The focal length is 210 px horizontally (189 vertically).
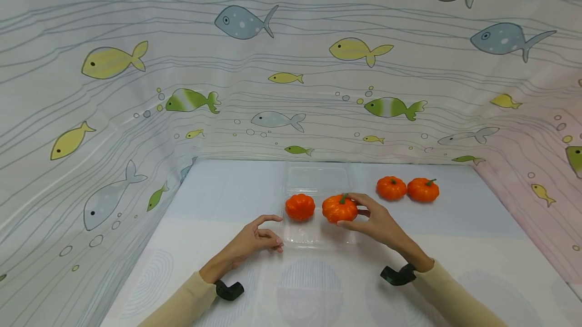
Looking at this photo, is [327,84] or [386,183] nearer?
[327,84]

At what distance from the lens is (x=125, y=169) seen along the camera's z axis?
459mm

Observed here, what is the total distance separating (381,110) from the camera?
2.058 ft

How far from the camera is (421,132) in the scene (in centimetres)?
67.3

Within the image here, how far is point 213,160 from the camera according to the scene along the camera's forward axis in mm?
786

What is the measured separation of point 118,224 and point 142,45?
0.421 m

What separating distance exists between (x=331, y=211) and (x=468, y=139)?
1.835ft

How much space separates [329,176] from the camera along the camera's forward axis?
707 millimetres

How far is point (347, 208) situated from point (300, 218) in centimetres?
14.4

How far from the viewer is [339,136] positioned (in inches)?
27.61

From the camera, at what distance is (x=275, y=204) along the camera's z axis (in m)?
0.633

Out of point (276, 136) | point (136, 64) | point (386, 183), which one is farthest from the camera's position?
point (276, 136)

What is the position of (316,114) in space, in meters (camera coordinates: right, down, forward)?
(0.065, -0.168, 0.650)

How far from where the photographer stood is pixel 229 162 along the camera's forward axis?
77.8 centimetres

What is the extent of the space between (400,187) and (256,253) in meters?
0.451

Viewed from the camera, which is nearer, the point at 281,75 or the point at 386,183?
the point at 281,75

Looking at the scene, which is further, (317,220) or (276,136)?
(276,136)

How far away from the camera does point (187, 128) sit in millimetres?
637

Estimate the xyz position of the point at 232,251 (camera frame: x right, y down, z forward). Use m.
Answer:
(-0.129, 0.202, 0.441)

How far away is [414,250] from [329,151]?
0.431 metres

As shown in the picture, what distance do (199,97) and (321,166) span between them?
17.67 inches

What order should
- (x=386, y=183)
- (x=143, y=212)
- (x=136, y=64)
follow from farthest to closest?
(x=386, y=183), (x=143, y=212), (x=136, y=64)

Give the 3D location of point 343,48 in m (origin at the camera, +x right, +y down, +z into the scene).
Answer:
(0.117, -0.307, 0.512)
